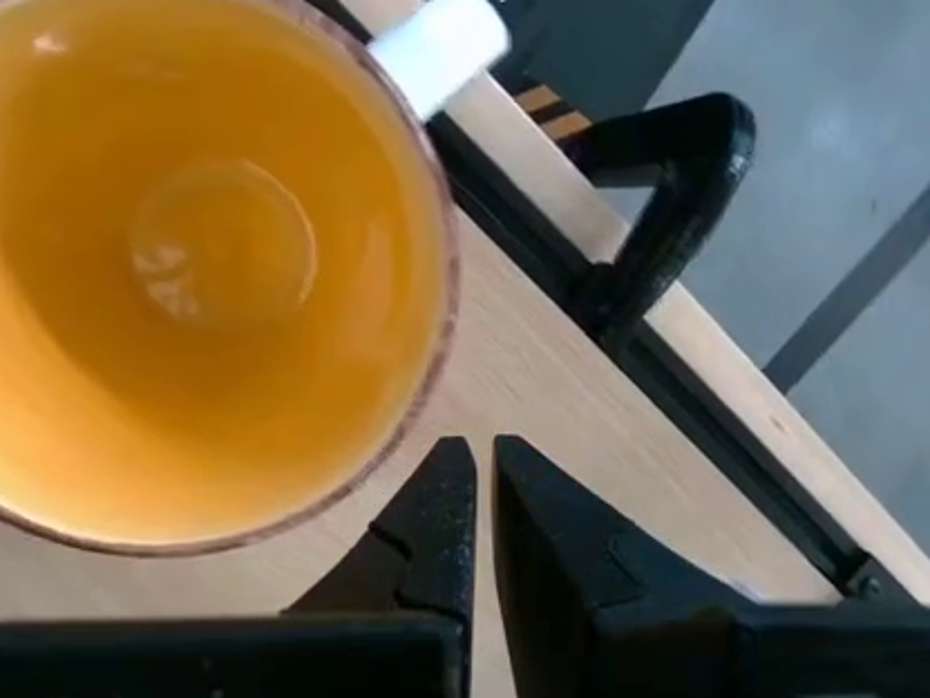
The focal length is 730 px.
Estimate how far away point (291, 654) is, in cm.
3.5
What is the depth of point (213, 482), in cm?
12.0
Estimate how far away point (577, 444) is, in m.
0.230
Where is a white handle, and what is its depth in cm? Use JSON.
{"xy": [450, 41], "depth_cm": 12.5}
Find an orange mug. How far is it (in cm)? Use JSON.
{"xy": [52, 274], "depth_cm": 13.4}
